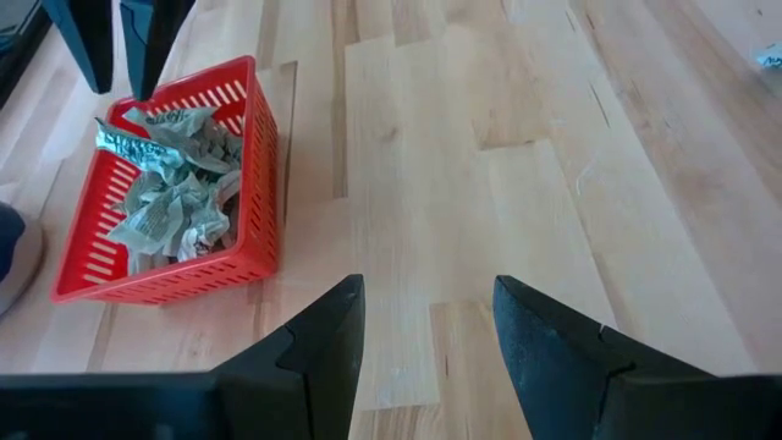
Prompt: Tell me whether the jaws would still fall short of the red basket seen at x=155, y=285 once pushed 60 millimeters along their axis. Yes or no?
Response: yes

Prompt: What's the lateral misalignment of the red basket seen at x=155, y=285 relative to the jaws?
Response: left 13.7 centimeters

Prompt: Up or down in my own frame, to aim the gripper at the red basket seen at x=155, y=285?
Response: down

